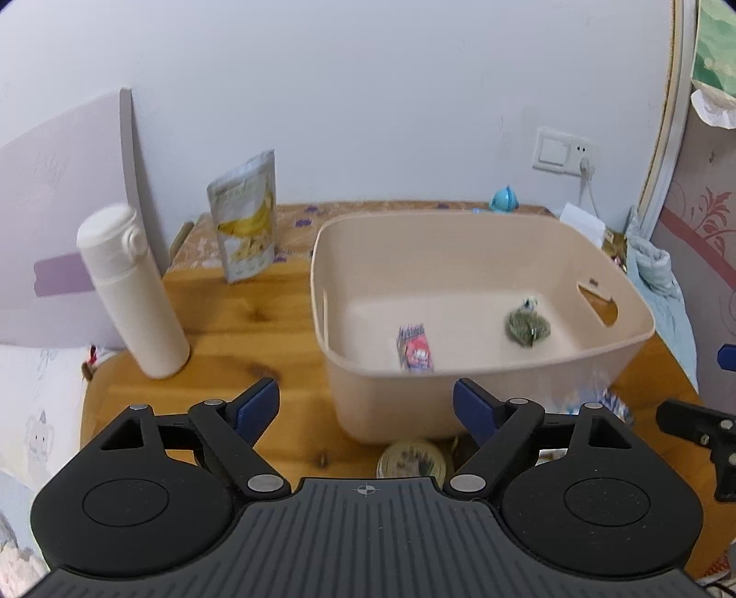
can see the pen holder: False.
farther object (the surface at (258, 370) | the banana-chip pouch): banana-chip pouch
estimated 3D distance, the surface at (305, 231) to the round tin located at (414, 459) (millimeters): 419
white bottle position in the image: (131, 295)
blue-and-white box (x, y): Not in view.
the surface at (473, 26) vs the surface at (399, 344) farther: surface at (473, 26)
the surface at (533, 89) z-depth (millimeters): 519
